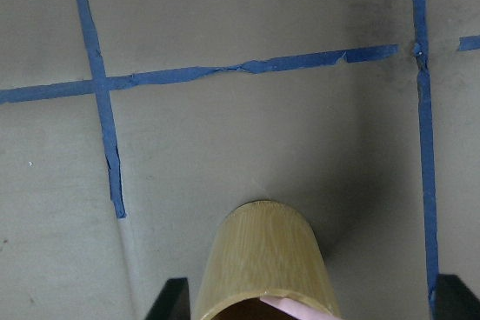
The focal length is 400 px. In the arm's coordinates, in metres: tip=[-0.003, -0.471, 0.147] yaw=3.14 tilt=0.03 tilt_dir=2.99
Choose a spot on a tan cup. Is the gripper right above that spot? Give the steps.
Tan cup: at (265, 253)
Where the gripper would land: (290, 196)
Gap right in the picture ~ -0.019 m
Gap up in the picture ~ -0.010 m
Picture right, in the arm's axes = (cos(yaw), sin(yaw)) = (cos(3.14), sin(3.14)) = (-1.000, 0.002)
Picture up, in the arm's axes = (-sin(yaw), cos(yaw)) = (-0.002, -1.000)
Move = gap right * picture right + gap up * picture up = -0.019 * (-1.000, 0.002) + (-0.010) * (-0.002, -1.000) = (0.019, 0.010) m
Target = tip + move = (-0.003, -0.471) + (0.019, 0.010) = (0.016, -0.461) m
Distance to move = sqrt(0.019**2 + 0.010**2) = 0.021 m
Lined up (within 0.02 m)? 0.021 >= 0.02, so no
